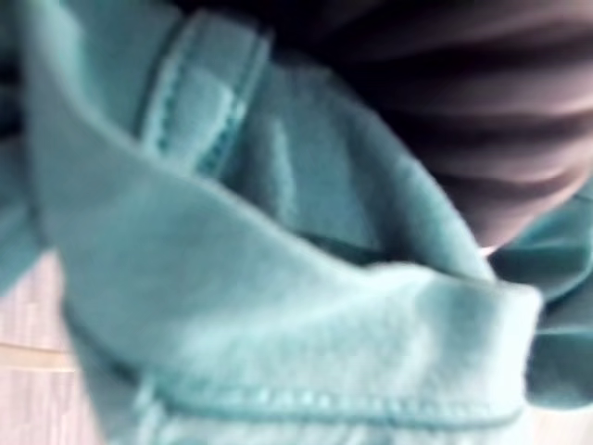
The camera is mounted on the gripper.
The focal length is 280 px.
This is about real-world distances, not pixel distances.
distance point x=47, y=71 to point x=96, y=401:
2 inches
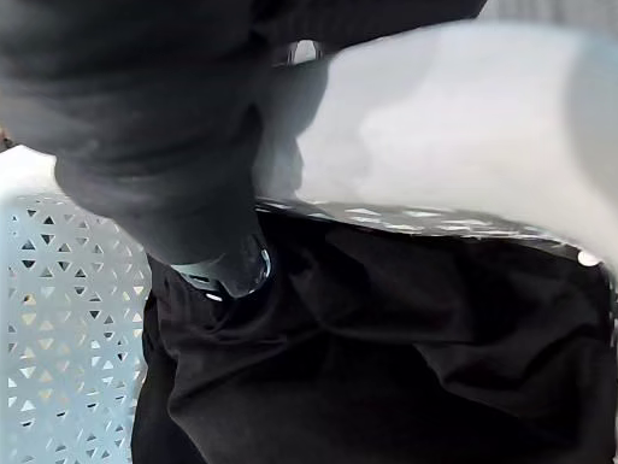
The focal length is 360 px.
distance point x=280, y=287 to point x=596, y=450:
3 inches
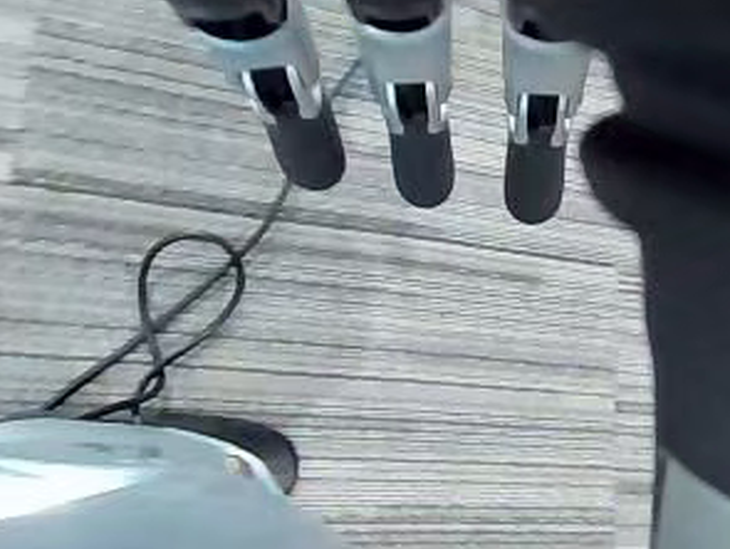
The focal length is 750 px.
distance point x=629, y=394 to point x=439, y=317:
7 inches
